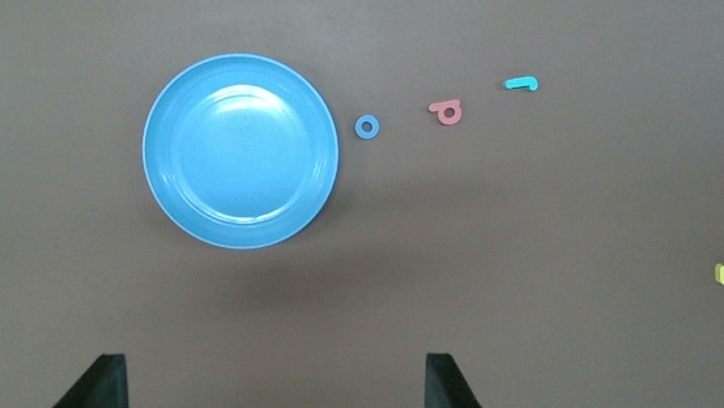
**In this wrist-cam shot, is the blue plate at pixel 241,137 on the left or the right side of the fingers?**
Left

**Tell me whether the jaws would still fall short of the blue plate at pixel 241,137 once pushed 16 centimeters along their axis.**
Yes

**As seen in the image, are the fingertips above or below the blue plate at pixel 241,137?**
Below

